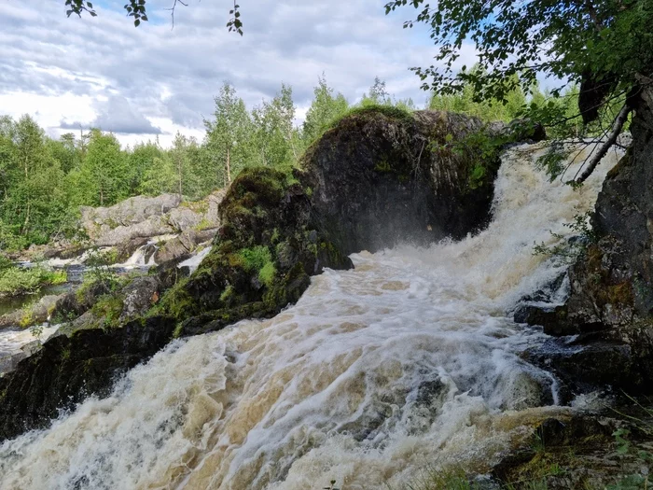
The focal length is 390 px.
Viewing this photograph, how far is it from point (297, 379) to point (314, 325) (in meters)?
2.08

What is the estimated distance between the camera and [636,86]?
4.91m

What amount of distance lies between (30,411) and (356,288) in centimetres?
800

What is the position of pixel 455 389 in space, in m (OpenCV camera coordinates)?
(1.89, 2.11, 5.75)

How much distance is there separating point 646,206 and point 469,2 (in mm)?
4047

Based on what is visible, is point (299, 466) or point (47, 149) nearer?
point (299, 466)

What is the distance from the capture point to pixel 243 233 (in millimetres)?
13008

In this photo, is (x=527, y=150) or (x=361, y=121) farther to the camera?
(x=361, y=121)

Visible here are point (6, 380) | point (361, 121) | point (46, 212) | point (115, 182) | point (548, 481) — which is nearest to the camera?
point (548, 481)

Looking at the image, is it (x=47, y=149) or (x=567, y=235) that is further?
(x=47, y=149)

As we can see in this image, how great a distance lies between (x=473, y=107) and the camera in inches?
1446

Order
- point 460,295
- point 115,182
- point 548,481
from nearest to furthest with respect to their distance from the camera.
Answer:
point 548,481, point 460,295, point 115,182

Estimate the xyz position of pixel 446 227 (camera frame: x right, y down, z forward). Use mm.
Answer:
(5102, -754, 16734)

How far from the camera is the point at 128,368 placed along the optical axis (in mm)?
8656

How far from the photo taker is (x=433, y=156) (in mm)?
16266

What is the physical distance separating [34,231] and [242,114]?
24373 millimetres

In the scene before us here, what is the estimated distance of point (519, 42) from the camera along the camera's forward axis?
5.70 m

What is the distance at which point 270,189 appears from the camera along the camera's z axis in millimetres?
13945

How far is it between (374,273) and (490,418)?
28.3 ft

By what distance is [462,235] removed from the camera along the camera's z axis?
16.6 metres

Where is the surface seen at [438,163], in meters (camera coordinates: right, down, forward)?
(4.65, -3.35, 16.25)

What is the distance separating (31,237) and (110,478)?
41.3 m

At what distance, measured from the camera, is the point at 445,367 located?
247 inches
